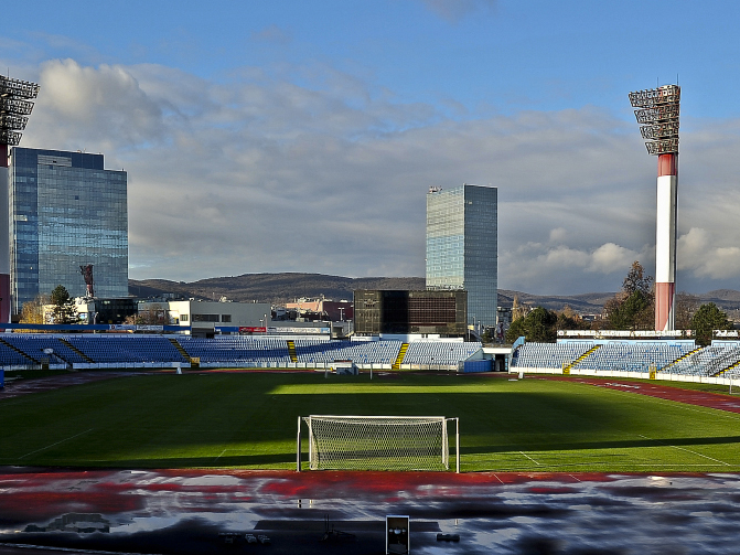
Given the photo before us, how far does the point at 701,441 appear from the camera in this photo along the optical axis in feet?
115

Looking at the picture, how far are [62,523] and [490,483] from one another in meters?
12.8

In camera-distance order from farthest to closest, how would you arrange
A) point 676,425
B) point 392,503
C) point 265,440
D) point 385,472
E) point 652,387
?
point 652,387, point 676,425, point 265,440, point 385,472, point 392,503

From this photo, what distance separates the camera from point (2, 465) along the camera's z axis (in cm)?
2678

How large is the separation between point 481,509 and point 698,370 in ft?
222

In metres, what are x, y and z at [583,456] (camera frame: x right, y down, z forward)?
(8.48, 7.08, 30.09)

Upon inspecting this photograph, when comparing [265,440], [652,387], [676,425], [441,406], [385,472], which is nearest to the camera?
[385,472]

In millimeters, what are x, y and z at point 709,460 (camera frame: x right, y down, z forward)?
(13166, 7095, 29520)

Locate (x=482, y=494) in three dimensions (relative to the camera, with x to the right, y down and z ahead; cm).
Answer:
(337, 652, 2276)

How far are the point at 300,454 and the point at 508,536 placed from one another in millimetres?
11711

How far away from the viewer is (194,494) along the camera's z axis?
22.4 meters

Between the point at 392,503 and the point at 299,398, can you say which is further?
the point at 299,398

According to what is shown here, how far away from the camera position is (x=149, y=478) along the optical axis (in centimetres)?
2473

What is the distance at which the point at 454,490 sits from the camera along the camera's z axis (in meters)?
23.4

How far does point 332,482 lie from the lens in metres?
24.4

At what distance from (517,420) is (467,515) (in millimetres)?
21930

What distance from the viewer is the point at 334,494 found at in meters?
22.7

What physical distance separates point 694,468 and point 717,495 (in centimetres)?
513

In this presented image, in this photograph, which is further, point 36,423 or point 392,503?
point 36,423

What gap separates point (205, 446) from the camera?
31.6 metres

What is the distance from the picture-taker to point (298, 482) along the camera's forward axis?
2425 centimetres

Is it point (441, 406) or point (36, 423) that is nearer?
point (36, 423)

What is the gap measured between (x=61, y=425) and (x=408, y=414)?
63.4 feet
